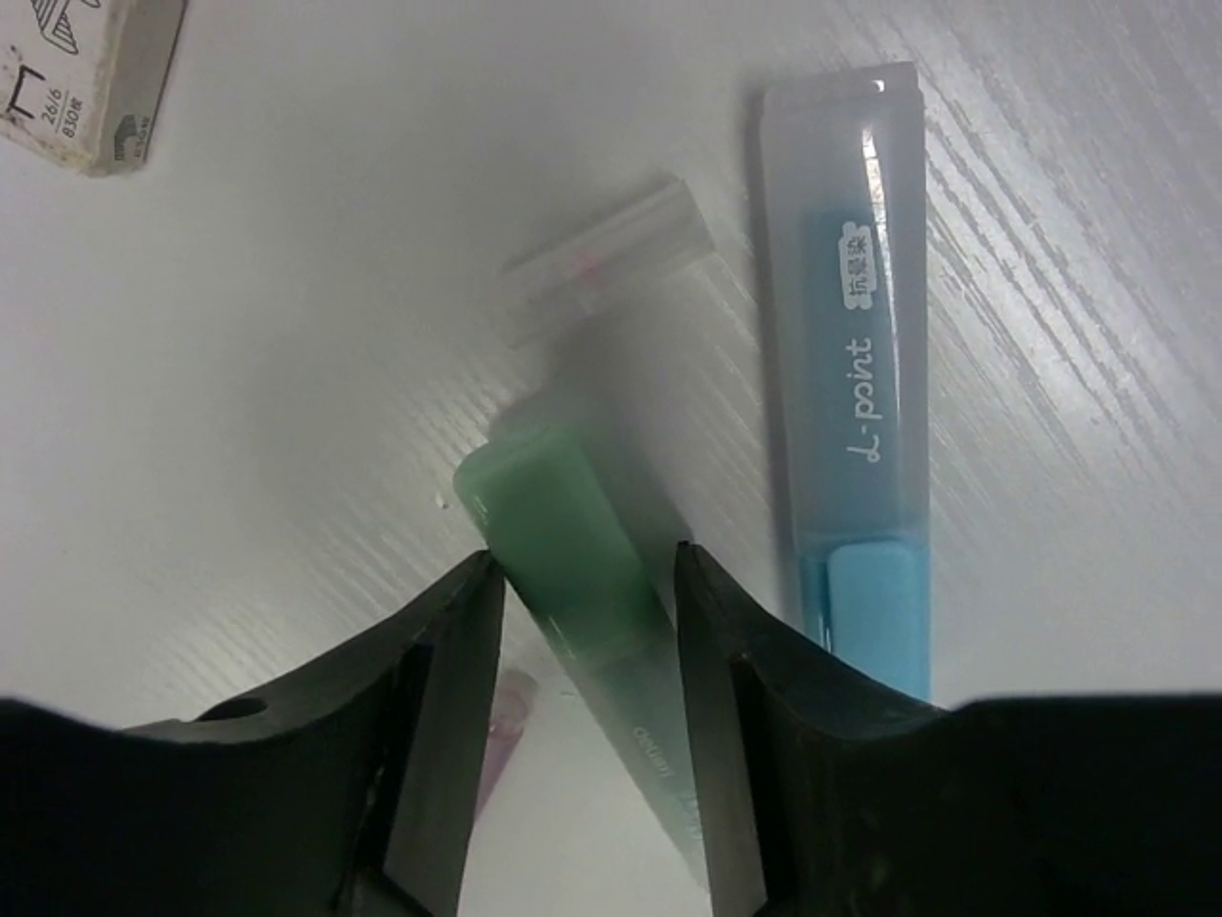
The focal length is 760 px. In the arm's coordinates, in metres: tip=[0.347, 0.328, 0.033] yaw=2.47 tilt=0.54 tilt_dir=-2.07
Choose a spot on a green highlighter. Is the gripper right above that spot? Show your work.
Green highlighter: pixel (537, 501)
Spot straight below the gripper: (588, 562)
Gap right in the image: about -0.006 m
Gap up in the image: about 0.020 m
Image right, in the arm's axes = (cos(yaw), sin(yaw)) = (cos(2.47), sin(2.47)) = (-0.783, 0.622)
Image up, in the arm's axes = (-sin(yaw), cos(yaw)) = (-0.622, -0.783)
Move = gap right * image right + gap up * image up = -0.006 * (-0.783, 0.622) + 0.020 * (-0.622, -0.783) = (-0.008, -0.019) m
Goal = tip + move = (0.347, 0.328) + (-0.008, -0.019) = (0.339, 0.309) m
Distance to move = sqrt((-0.008)^2 + (-0.019)^2) = 0.021 m
Lined up (within 0.02 m)? 0.021 >= 0.02, so no
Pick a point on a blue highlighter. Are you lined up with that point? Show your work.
Blue highlighter: pixel (842, 138)
Spot straight below the gripper: (588, 562)
Gap right in the image: about 0.042 m
Gap up in the image: about 0.076 m
Image right, in the arm's axes = (cos(yaw), sin(yaw)) = (cos(2.47), sin(2.47)) = (-0.783, 0.622)
Image up, in the arm's axes = (-sin(yaw), cos(yaw)) = (-0.622, -0.783)
Move = gap right * image right + gap up * image up = 0.042 * (-0.783, 0.622) + 0.076 * (-0.622, -0.783) = (-0.080, -0.033) m
Goal = tip + move = (0.347, 0.328) + (-0.080, -0.033) = (0.267, 0.295) m
Distance to move = sqrt((-0.080)^2 + (-0.033)^2) = 0.087 m
Lined up (within 0.02 m)? 0.087 >= 0.02, so no
